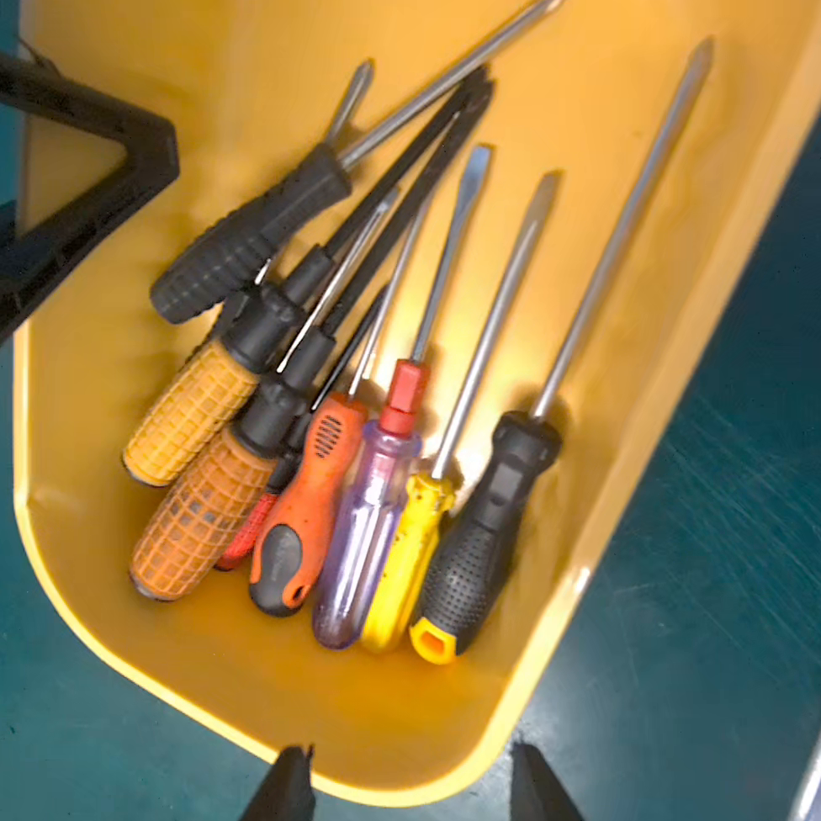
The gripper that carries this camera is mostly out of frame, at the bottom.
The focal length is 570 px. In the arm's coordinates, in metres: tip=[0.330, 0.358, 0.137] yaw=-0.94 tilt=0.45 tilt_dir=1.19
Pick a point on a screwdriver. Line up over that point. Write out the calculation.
Screwdriver: pixel (467, 574)
Going straight down, the gripper lands at: (466, 621)
Error right in the image ≈ 0.000 m
Error up in the image ≈ 0.016 m
Image right, in the arm's axes = (cos(yaw), sin(yaw)) = (cos(-0.94), sin(-0.94)) = (0.590, -0.808)
Image up, in the arm's axes = (-sin(yaw), cos(yaw)) = (0.808, 0.590)
Move = error right × image right + error up × image up = 0.000 × (0.590, -0.808) + 0.016 × (0.808, 0.590) = (0.013, 0.009) m
New position = tip + move = (0.330, 0.358) + (0.013, 0.009) = (0.343, 0.367) m
Length of the move = √(0.013² + 0.009²) = 0.016 m
Lined up before moving (within 0.02 m)? 0.016 < 0.02, so yes
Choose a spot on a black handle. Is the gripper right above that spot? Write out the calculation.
Black handle: pixel (220, 262)
Going straight down, the gripper lands at: (466, 621)
Error right in the image ≈ -0.078 m
Error up in the image ≈ 0.107 m
Image right, in the arm's axes = (cos(yaw), sin(yaw)) = (cos(-0.94), sin(-0.94)) = (0.590, -0.808)
Image up, in the arm's axes = (-sin(yaw), cos(yaw)) = (0.808, 0.590)
Move = error right × image right + error up × image up = -0.078 × (0.590, -0.808) + 0.107 × (0.808, 0.590) = (0.040, 0.126) m
New position = tip + move = (0.330, 0.358) + (0.040, 0.126) = (0.370, 0.484) m
Length of the move = √(0.040² + 0.126²) = 0.132 m
Lined up (within 0.02 m)? 0.132 ≥ 0.02, so no
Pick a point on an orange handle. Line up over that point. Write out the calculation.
Orange handle: pixel (293, 546)
Going straight down, the gripper lands at: (466, 621)
Error right in the image ≈ -0.060 m
Error up in the image ≈ 0.021 m
Image right, in the arm's axes = (cos(yaw), sin(yaw)) = (cos(-0.94), sin(-0.94)) = (0.590, -0.808)
Image up, in the arm's axes = (-sin(yaw), cos(yaw)) = (0.808, 0.590)
Move = error right × image right + error up × image up = -0.060 × (0.590, -0.808) + 0.021 × (0.808, 0.590) = (-0.018, 0.061) m
New position = tip + move = (0.330, 0.358) + (-0.018, 0.061) = (0.312, 0.419) m
Length of the move = √((-0.018)² + 0.061²) = 0.064 m
Lined up before moving (within 0.02 m)? 0.064 ≥ 0.02, so no
